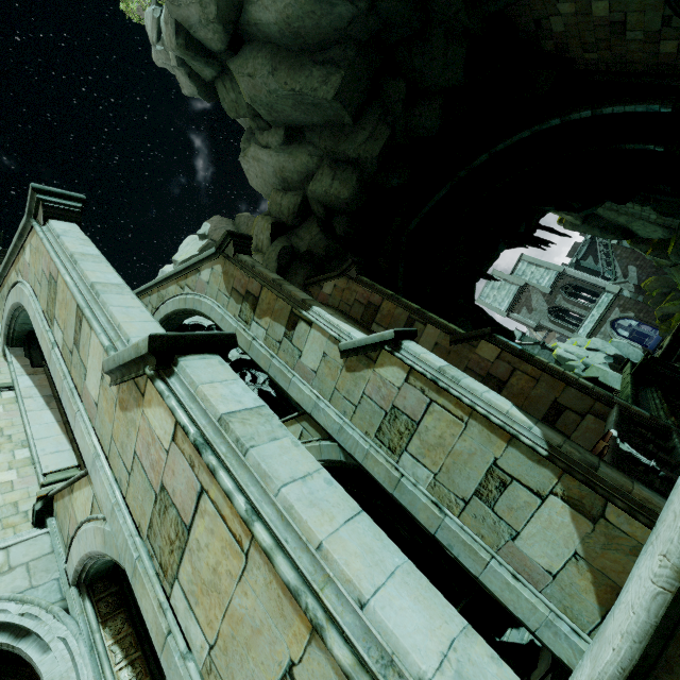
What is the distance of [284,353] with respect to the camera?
8.53 m

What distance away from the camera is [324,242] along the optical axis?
53.8 ft

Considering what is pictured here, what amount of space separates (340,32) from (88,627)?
15496 millimetres

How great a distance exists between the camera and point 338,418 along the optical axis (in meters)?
7.38

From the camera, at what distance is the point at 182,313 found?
12164 mm

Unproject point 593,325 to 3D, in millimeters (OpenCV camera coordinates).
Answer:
(31047, -1757, 41656)

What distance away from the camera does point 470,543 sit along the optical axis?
557 cm

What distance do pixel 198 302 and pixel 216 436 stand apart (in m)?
9.33

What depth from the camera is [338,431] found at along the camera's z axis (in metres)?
7.34

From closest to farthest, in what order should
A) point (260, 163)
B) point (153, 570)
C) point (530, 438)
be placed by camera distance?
point (153, 570), point (530, 438), point (260, 163)

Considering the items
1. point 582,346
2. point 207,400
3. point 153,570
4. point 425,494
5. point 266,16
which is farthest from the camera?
point 582,346

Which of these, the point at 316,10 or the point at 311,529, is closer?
the point at 311,529

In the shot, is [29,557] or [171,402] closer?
[171,402]

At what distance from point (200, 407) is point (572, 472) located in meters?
4.84

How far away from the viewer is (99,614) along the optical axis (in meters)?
5.68

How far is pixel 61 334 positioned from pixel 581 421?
40.1ft

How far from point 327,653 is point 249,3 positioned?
613 inches

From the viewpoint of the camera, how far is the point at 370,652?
1.78 metres

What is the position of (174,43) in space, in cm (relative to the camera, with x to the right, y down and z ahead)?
(-603, -1084, 1241)

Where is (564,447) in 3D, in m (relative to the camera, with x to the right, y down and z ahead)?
(3.20, 1.54, 4.84)

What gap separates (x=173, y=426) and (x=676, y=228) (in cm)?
3221

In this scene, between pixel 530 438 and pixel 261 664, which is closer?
pixel 261 664

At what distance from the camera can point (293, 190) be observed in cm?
1680
